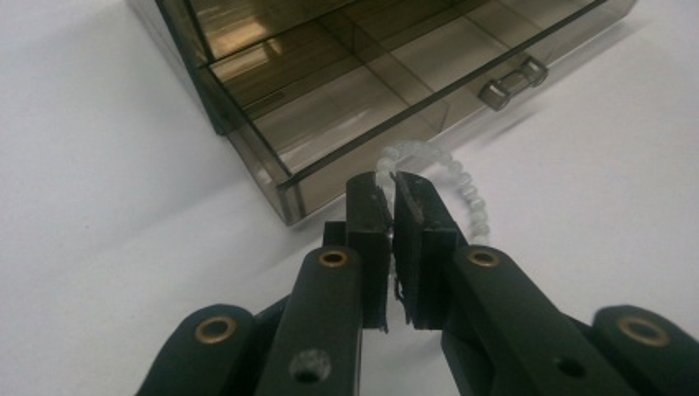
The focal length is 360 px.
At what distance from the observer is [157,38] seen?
0.180m

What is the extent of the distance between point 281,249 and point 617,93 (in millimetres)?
184

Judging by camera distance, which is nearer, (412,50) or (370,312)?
(370,312)

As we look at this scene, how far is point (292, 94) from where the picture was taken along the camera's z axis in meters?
0.173

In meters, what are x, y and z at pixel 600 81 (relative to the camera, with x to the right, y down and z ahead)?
(0.131, -0.061, 0.185)

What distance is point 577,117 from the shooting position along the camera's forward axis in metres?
0.173

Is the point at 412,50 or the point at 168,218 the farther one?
the point at 412,50

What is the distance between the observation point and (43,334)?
12.3cm

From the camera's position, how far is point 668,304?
5.10 inches

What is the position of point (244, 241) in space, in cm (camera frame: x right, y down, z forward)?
(-4.1, 1.7, 14.0)

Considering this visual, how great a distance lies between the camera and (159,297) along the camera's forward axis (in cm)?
12.9

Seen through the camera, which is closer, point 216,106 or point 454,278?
point 454,278

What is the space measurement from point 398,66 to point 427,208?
11.3cm

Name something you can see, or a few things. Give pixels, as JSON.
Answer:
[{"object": "pale bead bracelet", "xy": [464, 188]}]

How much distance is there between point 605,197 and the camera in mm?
151

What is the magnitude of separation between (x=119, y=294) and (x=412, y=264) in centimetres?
11.1

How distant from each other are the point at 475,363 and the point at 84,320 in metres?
0.131

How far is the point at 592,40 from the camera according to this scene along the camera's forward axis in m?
0.201
